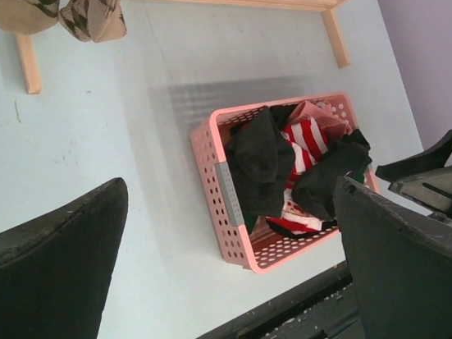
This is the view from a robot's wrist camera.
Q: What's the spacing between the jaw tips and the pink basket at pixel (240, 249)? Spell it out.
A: thirty-two centimetres
